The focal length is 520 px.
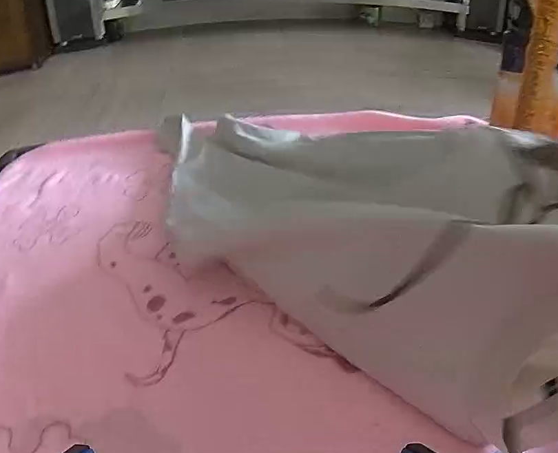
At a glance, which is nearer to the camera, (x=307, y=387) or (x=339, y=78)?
(x=307, y=387)

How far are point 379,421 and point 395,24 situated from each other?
227.1 centimetres

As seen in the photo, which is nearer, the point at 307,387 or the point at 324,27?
the point at 307,387

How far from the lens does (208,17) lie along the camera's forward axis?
2.165m

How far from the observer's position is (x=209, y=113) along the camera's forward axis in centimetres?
153.1

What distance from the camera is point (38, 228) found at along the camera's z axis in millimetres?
469

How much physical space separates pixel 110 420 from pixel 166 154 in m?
0.324

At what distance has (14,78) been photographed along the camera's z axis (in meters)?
1.933

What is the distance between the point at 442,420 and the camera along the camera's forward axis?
0.285 m

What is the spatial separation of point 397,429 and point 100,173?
409mm

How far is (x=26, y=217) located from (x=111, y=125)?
1095 millimetres

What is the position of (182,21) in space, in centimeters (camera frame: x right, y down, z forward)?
(-41.5, -94.5, 216.8)

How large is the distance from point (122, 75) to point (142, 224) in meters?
1.542

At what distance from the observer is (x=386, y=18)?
2.228m

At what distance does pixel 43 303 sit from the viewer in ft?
1.280

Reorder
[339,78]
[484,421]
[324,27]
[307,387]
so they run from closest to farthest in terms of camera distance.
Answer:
[484,421]
[307,387]
[339,78]
[324,27]

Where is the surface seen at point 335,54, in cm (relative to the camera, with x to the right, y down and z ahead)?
(22.1, -68.1, 191.8)

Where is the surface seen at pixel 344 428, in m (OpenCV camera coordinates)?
(0.042, 0.125, 0.300)

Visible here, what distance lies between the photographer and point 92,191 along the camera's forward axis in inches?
20.21

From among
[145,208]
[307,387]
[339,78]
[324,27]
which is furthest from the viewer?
[324,27]

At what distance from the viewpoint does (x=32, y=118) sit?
5.267 ft

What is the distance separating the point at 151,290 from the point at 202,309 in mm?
49

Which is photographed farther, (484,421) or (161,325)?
(161,325)
